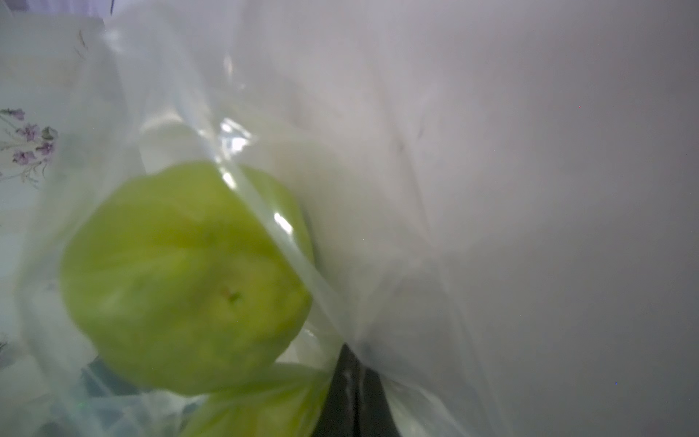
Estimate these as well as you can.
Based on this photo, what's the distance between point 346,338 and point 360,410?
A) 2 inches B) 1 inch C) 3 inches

C) 3 inches

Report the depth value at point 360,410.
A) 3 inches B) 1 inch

A) 3 inches

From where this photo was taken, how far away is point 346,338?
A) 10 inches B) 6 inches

B) 6 inches

